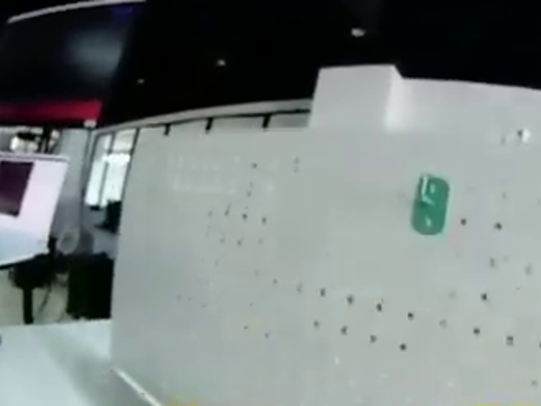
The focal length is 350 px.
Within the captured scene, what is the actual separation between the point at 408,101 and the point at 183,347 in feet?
9.648

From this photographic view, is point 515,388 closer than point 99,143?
Yes

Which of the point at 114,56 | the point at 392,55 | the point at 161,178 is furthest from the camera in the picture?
the point at 392,55

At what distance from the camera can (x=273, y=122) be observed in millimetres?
4198

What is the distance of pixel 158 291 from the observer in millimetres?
426

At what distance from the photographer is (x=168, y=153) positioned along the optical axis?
0.457 meters

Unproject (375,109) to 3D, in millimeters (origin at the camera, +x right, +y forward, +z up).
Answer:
(846, 2741, 800)

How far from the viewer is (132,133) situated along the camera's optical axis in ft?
18.448

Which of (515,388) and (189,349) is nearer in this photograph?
(515,388)

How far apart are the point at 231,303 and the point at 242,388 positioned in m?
0.090

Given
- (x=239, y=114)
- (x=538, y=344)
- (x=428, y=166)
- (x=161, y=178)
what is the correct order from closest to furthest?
(x=538, y=344)
(x=428, y=166)
(x=161, y=178)
(x=239, y=114)

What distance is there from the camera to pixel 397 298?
242 mm

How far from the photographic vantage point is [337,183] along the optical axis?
0.955 ft

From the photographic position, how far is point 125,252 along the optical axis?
495 mm

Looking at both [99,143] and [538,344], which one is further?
[99,143]

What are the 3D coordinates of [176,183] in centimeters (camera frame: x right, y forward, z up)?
(-12.0, 43.3, 2.7)

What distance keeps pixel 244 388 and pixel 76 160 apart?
16.957 ft

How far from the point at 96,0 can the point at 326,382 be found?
981 millimetres

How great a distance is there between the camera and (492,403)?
18.0cm

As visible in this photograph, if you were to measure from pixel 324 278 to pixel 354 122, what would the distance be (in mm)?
2733

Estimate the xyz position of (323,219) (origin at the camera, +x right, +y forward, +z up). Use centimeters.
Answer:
(4.5, 29.4, -1.4)

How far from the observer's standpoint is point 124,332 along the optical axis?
0.477m
